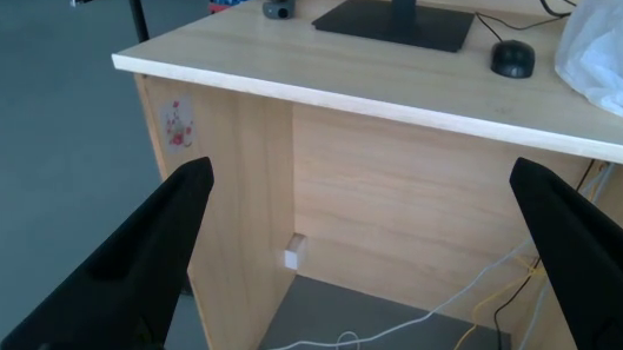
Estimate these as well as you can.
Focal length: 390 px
Question: Please tell me the depth of the spot at pixel (293, 159) as seen from the camera.
Answer: 103.9 centimetres

Question: Tell me the distance between the camera and the spot at pixel (256, 219).
Answer: 92.3 centimetres

Question: Which is nearer in depth, the spot at pixel (73, 337) or the spot at pixel (409, 163)?
Answer: The spot at pixel (73, 337)

Question: Looking at this photo, would you say the spot at pixel (605, 205) is nearer to the camera than the spot at pixel (378, 347)?
Answer: Yep

Question: Range to the spot at pixel (462, 11)?
Answer: 71.0 centimetres

Question: How far is the spot at pixel (462, 11) to the spot at pixel (378, 347)?
Answer: 91.7 centimetres

Question: Report the point-to-point distance between the spot at pixel (293, 159) and the spot at pixel (256, 219).
Answer: 20.6 centimetres

